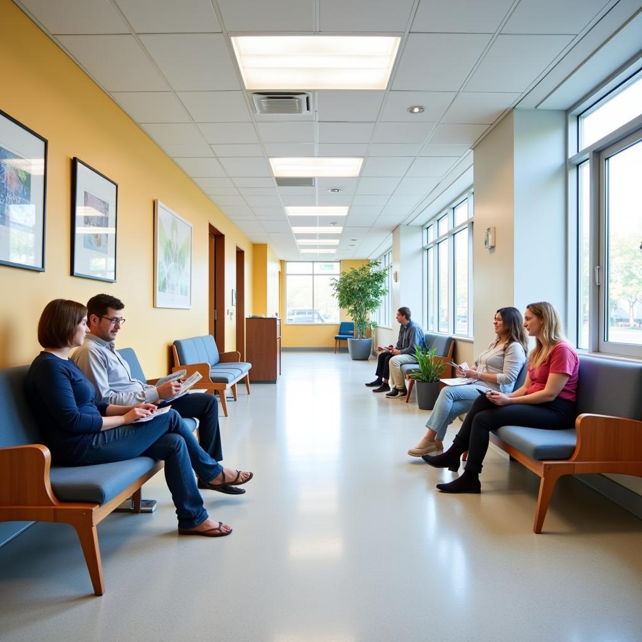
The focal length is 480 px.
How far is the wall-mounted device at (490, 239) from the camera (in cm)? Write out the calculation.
Opposite edges: (489, 226), (489, 250)
Actual span: about 21.7 cm
Apparent span = 250 - 226 = 24 px
Distance from the camera = focal length * actual span / apparent span = 480 * 21.7 / 24 = 434.0 cm
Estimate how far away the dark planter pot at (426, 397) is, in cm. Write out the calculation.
Opposite edges: (427, 382), (427, 410)
Actual span: about 34.1 cm
Apparent span = 410 - 382 = 28 px
Distance from the camera = focal length * actual span / apparent span = 480 * 34.1 / 28 = 584.6 cm
